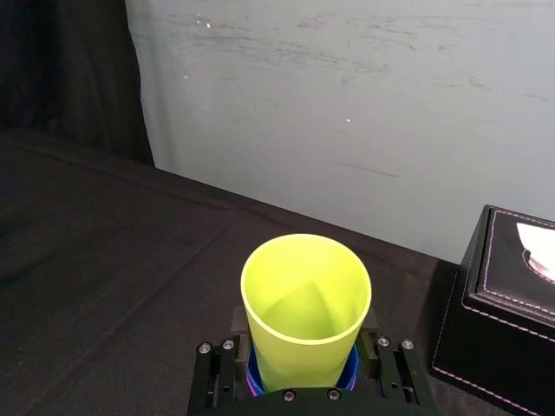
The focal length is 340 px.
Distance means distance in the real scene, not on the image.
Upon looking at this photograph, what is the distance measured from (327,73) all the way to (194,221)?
36.3 cm

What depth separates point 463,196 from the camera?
0.586 m

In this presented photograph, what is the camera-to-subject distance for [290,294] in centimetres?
18.0

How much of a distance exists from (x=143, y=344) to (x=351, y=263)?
22.2cm

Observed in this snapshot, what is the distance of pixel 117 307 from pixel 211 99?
1.854ft

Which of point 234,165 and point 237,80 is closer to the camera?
point 237,80

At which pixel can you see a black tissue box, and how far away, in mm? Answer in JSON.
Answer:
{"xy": [512, 304], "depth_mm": 212}

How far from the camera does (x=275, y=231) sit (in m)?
0.423

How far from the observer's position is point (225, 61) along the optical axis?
703 millimetres

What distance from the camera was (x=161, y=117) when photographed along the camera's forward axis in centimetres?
88.3

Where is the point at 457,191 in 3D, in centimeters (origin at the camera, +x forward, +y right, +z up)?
(58.8, 30.5, 3.7)

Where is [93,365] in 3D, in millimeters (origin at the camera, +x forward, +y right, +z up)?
(279, -155, -125)

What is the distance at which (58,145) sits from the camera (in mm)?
635

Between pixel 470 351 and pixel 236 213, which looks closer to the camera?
pixel 470 351

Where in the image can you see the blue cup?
[352,368]

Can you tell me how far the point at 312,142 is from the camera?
68.9 centimetres

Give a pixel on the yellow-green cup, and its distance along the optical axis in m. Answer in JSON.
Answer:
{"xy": [306, 299], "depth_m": 0.182}

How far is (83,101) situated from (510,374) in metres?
0.885

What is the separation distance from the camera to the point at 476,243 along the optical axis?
265mm

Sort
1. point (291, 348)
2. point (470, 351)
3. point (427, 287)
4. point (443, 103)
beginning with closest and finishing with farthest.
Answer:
point (291, 348) → point (470, 351) → point (427, 287) → point (443, 103)
